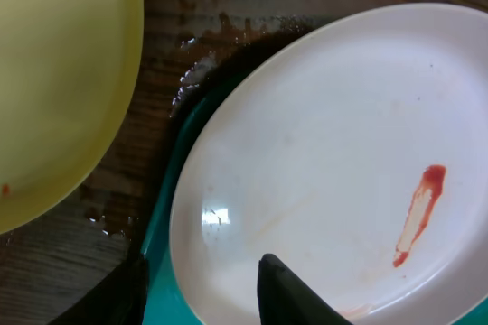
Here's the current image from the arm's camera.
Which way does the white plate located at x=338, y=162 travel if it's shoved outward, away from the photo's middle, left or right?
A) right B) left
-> A)
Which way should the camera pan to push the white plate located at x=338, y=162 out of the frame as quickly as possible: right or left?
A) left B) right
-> A)
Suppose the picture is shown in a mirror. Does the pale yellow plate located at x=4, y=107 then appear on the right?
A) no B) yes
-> B)
